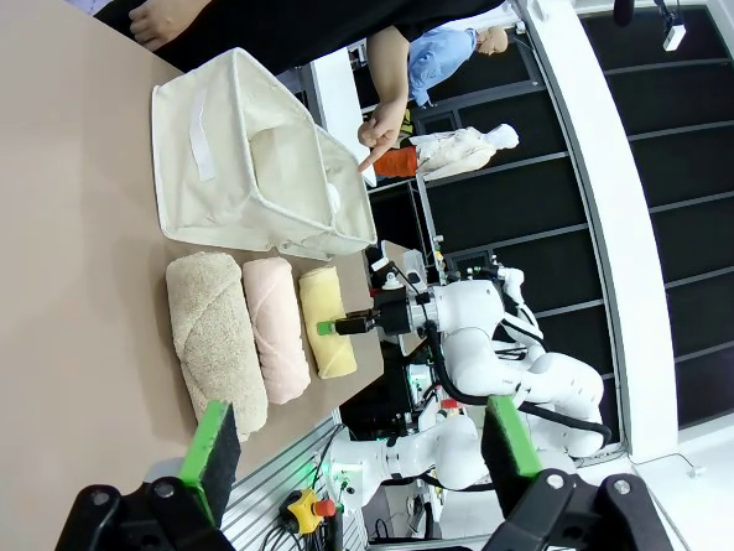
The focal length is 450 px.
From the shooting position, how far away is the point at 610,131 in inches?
144.33

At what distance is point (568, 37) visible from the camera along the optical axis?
3.745m

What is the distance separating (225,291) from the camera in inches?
18.79

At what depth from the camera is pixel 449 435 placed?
103.4cm

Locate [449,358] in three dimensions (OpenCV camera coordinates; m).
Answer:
(0.148, 0.147, 0.784)

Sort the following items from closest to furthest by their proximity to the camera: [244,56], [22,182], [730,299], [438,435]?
[22,182] < [244,56] < [438,435] < [730,299]

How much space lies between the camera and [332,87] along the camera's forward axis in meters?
1.508

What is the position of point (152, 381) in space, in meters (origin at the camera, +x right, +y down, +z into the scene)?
(-0.228, 0.113, 0.435)

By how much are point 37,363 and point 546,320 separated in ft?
13.900

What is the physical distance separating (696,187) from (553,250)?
1.630 metres

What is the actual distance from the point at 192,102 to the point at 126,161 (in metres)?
0.113

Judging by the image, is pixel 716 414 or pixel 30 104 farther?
pixel 716 414

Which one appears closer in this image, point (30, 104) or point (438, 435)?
point (30, 104)

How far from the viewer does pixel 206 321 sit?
460mm

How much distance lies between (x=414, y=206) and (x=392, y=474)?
3.306 metres

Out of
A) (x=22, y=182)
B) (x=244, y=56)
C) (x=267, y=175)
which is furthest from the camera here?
(x=267, y=175)

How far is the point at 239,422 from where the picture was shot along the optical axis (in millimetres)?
458

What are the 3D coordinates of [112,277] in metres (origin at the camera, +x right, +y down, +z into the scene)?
(-0.260, 0.002, 0.410)

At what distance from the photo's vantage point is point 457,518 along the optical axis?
330.3 centimetres

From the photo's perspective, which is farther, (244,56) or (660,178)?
(660,178)

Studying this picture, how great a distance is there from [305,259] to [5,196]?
65.1 cm

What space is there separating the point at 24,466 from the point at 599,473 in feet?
14.120

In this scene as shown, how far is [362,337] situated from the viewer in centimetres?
117.9
